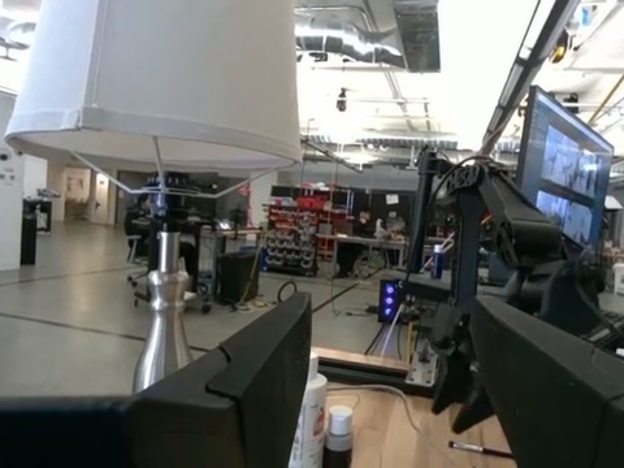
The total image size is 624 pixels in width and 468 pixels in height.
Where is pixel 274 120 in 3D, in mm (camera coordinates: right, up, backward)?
(-34, 108, -407)

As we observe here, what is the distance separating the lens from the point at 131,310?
404.1cm

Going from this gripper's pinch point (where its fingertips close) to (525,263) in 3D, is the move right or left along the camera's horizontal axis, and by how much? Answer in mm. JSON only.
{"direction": "right", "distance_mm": 228}

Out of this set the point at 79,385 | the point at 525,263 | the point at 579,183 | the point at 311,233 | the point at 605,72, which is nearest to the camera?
the point at 525,263

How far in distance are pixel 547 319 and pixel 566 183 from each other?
0.96 m

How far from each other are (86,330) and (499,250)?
3655 millimetres

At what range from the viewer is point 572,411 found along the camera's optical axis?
6.2cm

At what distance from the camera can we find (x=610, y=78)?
414.4 centimetres

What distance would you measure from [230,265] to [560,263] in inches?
170.52

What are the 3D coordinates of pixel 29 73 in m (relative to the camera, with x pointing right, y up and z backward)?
(-0.237, 0.136, -0.379)

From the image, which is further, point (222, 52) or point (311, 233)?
point (311, 233)

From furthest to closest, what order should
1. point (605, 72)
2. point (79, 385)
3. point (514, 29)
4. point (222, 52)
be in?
point (605, 72) → point (514, 29) → point (79, 385) → point (222, 52)

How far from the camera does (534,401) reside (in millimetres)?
73

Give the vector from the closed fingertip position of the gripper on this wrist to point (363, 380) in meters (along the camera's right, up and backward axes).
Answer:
(0.083, -0.273, -0.724)

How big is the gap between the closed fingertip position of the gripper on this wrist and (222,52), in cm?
33.9

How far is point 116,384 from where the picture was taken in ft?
8.44

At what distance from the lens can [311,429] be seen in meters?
0.47

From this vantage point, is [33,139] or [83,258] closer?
[33,139]

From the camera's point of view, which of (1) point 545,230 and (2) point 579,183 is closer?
(1) point 545,230

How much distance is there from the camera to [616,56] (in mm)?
3697

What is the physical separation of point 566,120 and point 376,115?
4.51m

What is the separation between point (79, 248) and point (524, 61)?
579.2 cm

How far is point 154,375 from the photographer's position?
447 mm

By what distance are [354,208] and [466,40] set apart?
8.610 ft

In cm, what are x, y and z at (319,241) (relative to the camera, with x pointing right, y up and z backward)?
(11.2, -9.6, -562.0)

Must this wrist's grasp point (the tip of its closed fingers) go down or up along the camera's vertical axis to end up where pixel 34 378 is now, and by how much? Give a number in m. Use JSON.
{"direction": "down", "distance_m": 0.827}

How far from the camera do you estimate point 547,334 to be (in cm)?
7.6
